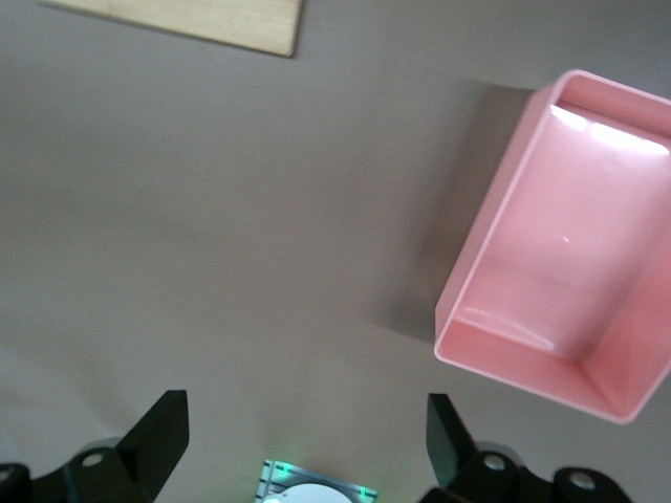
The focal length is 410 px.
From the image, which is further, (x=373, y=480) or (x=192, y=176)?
(x=373, y=480)

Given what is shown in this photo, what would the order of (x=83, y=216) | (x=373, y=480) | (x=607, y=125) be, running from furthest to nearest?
(x=373, y=480), (x=83, y=216), (x=607, y=125)

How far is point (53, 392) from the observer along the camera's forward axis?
69.1 cm

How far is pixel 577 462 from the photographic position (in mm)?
599

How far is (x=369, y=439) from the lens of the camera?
2.085 feet

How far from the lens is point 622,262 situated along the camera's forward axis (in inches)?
19.67

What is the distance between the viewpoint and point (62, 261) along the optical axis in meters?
0.605

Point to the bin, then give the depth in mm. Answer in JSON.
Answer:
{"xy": [492, 283], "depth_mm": 530}

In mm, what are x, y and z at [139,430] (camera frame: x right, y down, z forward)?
(-58, 52, 119)

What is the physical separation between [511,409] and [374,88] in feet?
1.581

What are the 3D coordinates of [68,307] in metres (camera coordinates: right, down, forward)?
(-0.423, 0.085, 0.631)

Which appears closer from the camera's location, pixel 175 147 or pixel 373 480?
pixel 175 147

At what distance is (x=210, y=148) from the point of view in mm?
521

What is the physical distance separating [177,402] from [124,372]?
613 mm

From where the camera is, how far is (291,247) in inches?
21.66

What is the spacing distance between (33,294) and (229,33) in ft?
1.657

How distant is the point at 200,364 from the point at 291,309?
0.183m

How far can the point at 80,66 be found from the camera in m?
0.509
